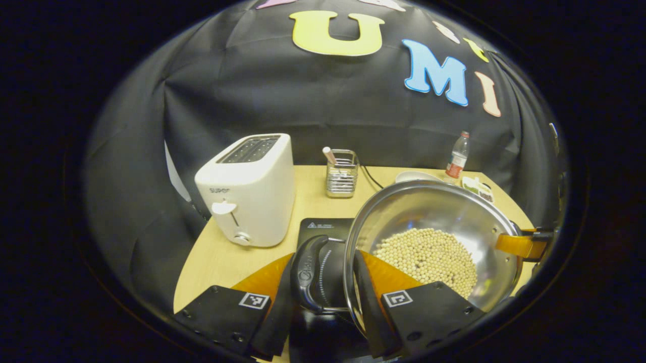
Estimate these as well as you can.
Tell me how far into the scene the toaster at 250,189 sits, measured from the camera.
Maybe 19.5 cm.
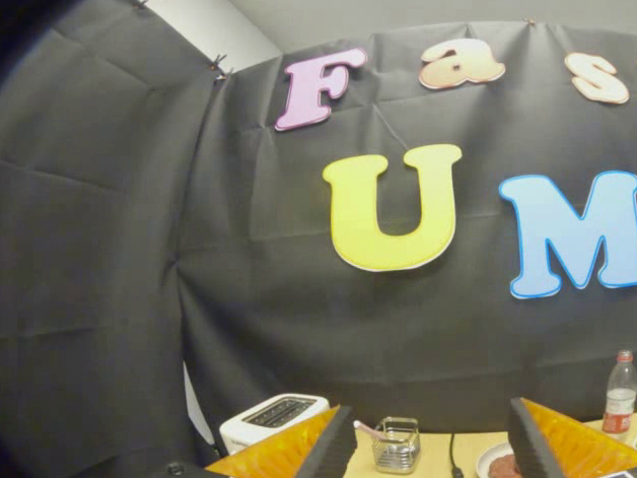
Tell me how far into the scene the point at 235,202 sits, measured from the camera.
Maybe 96.7 cm.
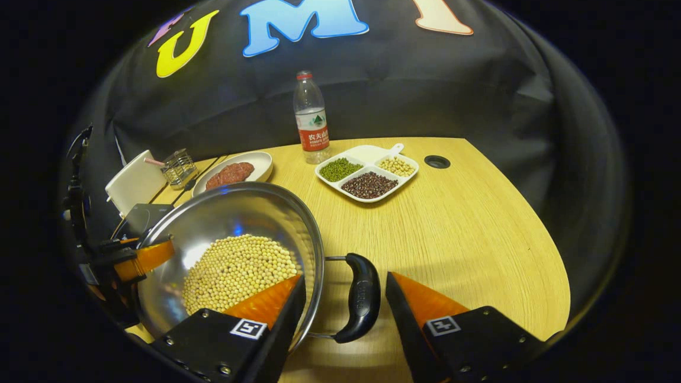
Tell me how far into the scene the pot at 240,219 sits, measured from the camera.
Maybe 24.2 cm.
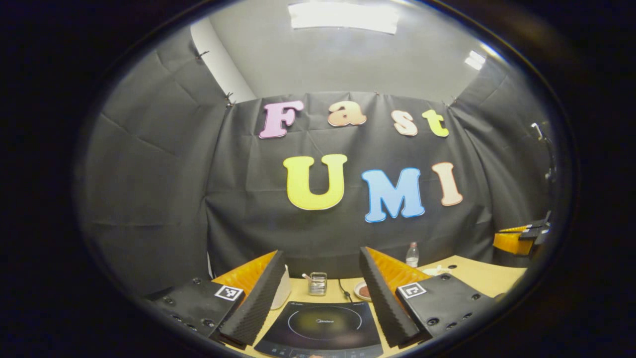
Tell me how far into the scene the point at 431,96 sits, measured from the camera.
Maybe 179.9 cm.
